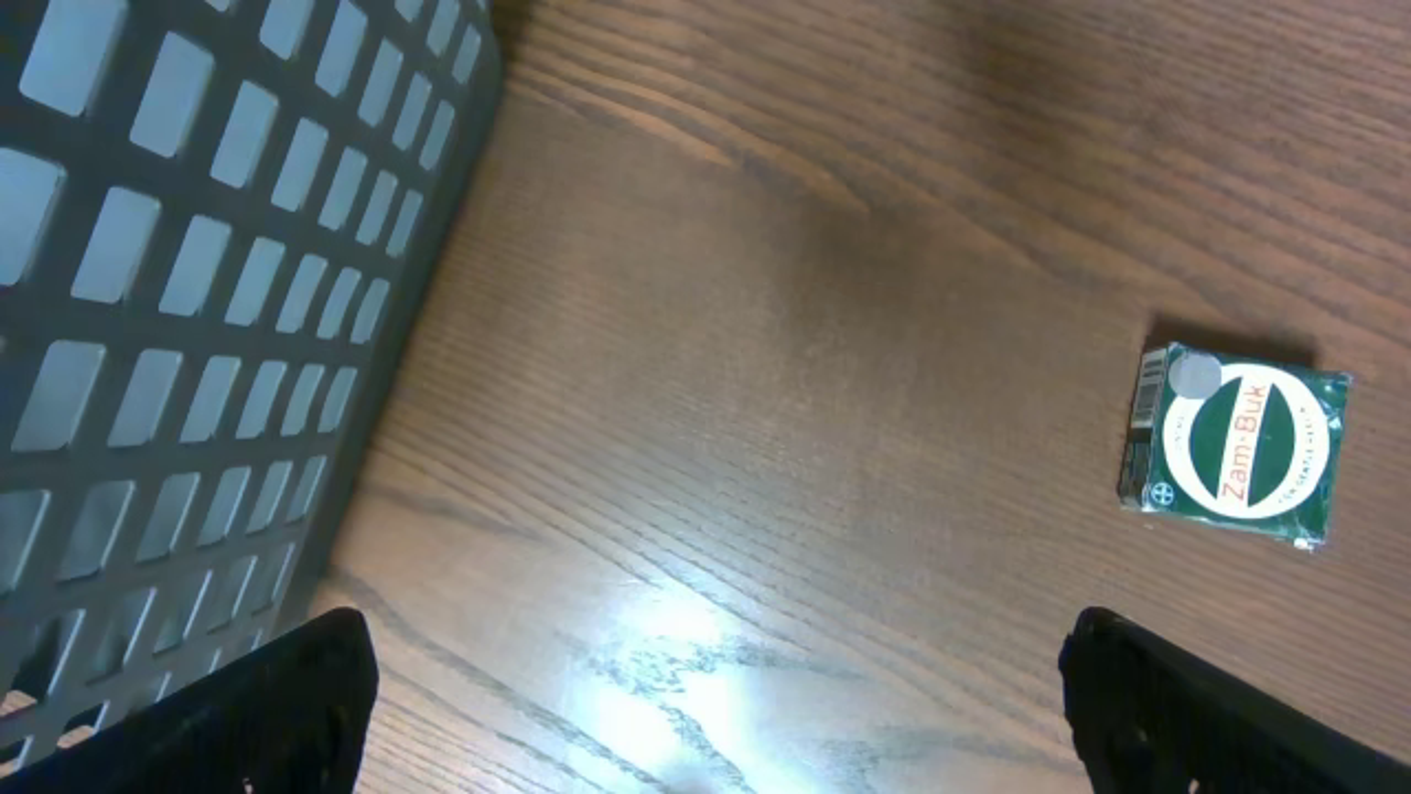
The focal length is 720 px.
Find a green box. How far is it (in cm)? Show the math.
Position in the image: (1237, 417)
Endpoints: (1220, 525), (1249, 360)
Span in the image = √((1249 - 1220)² + (525 - 360)²) = 168 px
True span ≈ 6.1 cm
Depth = focal length × true span / span in the image = 720 × 6.1 / 168 = 26.1 cm
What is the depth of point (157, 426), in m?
0.185
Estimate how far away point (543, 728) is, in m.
0.310
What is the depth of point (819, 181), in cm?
30.7
